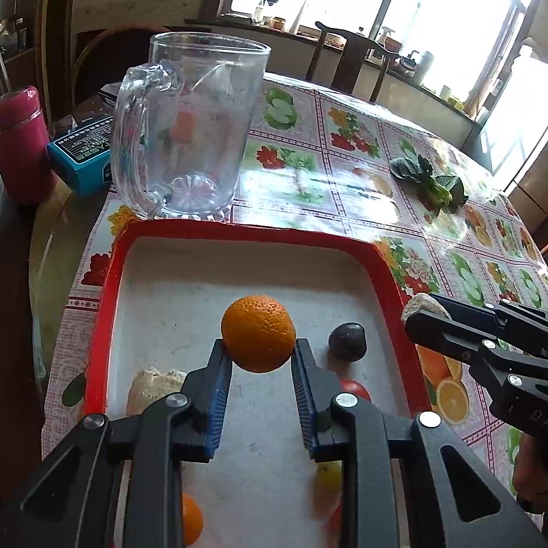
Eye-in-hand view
Operator: Looking at the small orange near <257, 329>, how wide is it? Round it.
Robot: Approx. 3 centimetres.
